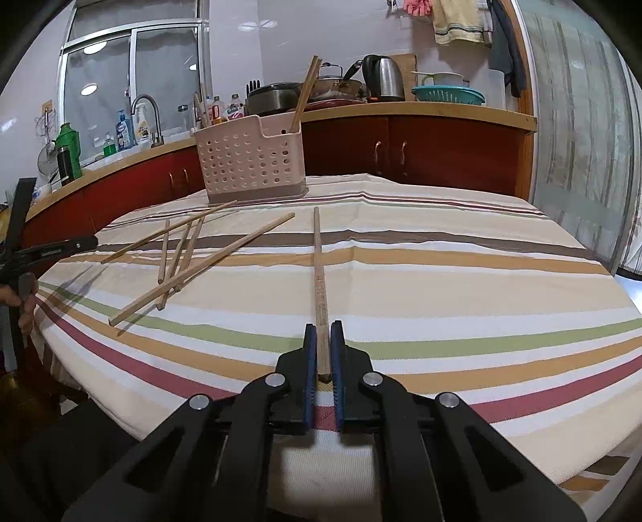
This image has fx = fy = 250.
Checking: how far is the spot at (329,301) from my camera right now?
approx. 6.3in
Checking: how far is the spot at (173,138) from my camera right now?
approx. 46.2in
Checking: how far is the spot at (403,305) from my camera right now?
approx. 5.9in
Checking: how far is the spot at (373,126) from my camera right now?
approx. 25.0in
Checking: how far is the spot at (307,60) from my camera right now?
approx. 46.0in
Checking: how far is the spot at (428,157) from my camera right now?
approx. 22.9in
